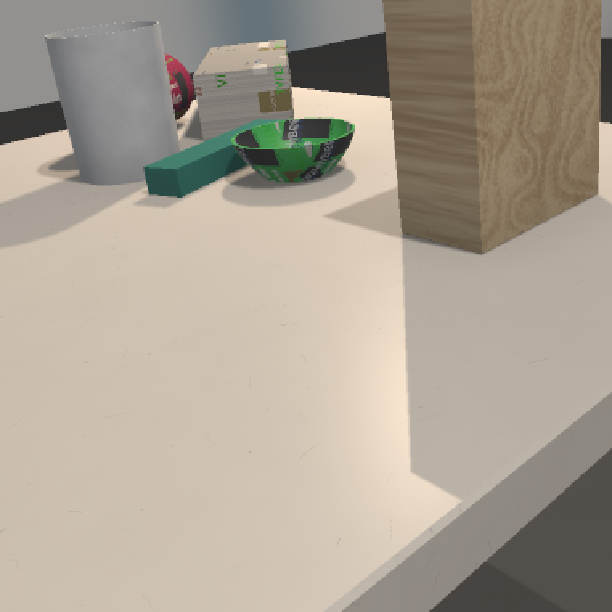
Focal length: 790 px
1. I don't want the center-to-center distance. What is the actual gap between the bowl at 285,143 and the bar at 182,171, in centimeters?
1
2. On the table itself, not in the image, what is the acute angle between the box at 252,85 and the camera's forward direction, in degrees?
2
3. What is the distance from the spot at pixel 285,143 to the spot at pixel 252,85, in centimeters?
11
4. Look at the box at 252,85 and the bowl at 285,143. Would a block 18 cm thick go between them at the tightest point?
No
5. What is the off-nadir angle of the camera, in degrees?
65
